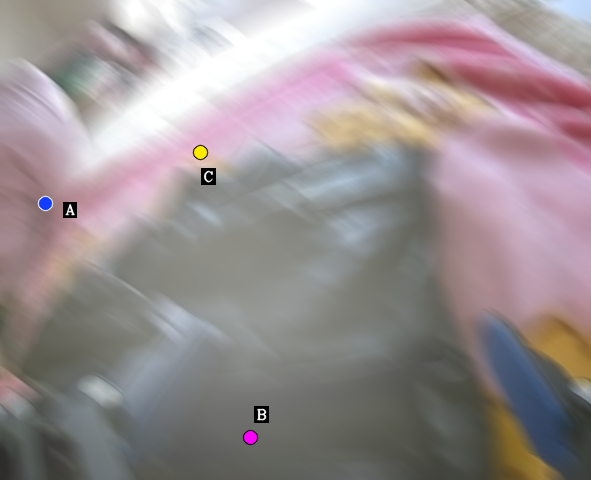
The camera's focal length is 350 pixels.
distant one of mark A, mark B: mark A
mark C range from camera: 0.566 m
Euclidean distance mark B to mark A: 0.865 m
